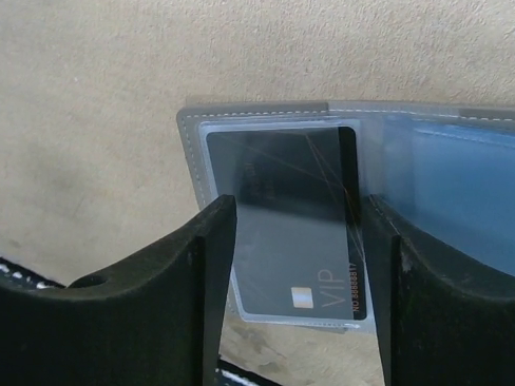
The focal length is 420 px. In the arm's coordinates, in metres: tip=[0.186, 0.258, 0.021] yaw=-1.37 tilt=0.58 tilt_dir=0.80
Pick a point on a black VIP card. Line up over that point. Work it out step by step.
Black VIP card: at (290, 179)
Spot straight below the gripper: (302, 198)
Offset right in the picture ≈ -0.005 m
Offset up in the picture ≈ 0.007 m
Picture right, in the arm's axes = (cos(yaw), sin(yaw)) = (cos(-1.37), sin(-1.37)) = (0.199, -0.980)
Picture up, in the arm's axes = (-sin(yaw), cos(yaw)) = (0.980, 0.199)
Move = offset right · picture right + offset up · picture up = -0.005 · (0.199, -0.980) + 0.007 · (0.980, 0.199) = (0.006, 0.006) m
Target = tip + move = (0.186, 0.258) + (0.006, 0.006) = (0.192, 0.264) m
Length of the move = √(0.006² + 0.006²) = 0.008 m
Already lined up (within 0.02 m)? 0.008 < 0.02, so yes
